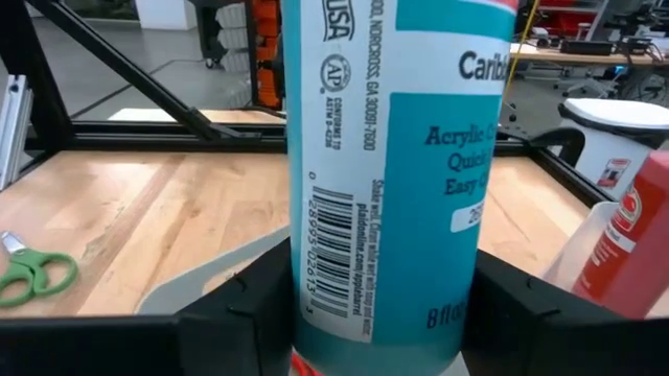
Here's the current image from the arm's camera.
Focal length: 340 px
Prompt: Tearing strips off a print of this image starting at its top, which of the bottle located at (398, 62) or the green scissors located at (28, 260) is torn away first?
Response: The bottle.

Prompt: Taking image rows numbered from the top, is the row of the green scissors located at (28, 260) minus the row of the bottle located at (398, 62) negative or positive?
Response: Positive.

